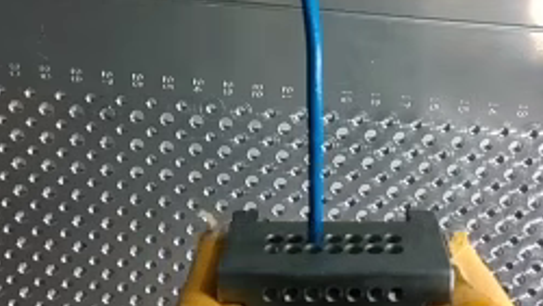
[request] Let me check the distance from the point at x=352, y=16 to the point at x=163, y=246. (Unit: centimetres) Tell me briefly.
[reply] It comes to 21.1 centimeters.
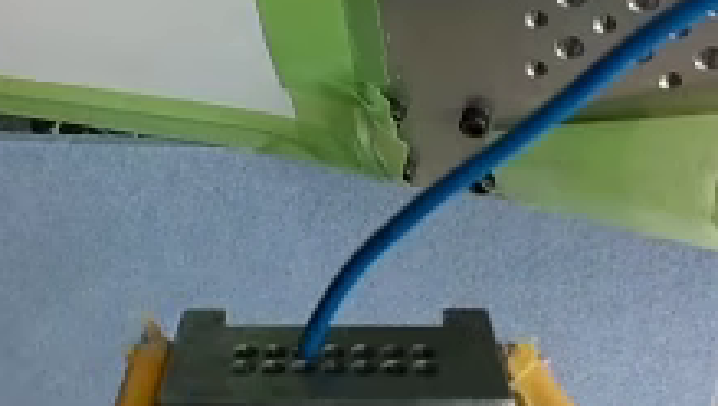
[request] Let me check the distance from the point at x=444, y=286 to the point at x=513, y=243. (Unit: centimetres) Tell me briefly.
[reply] It comes to 4.2 centimeters.
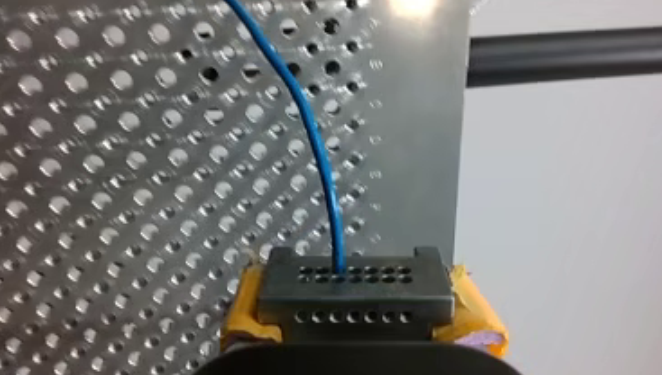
[request] Let me check the distance from the point at x=257, y=128 to the point at x=453, y=181. (Unit: centimetres) Tell me briefly.
[reply] It comes to 11.5 centimeters.
